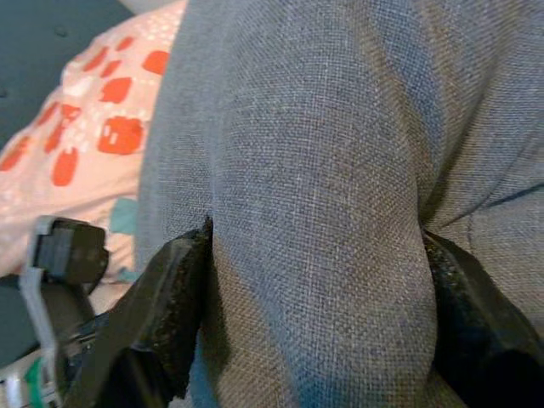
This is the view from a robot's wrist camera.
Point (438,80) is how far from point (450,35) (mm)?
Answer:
roughly 11 mm
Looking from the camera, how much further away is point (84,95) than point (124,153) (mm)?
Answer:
roughly 76 mm
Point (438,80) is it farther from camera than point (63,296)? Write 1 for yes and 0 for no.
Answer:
0
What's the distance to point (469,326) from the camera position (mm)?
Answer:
roughly 68 mm
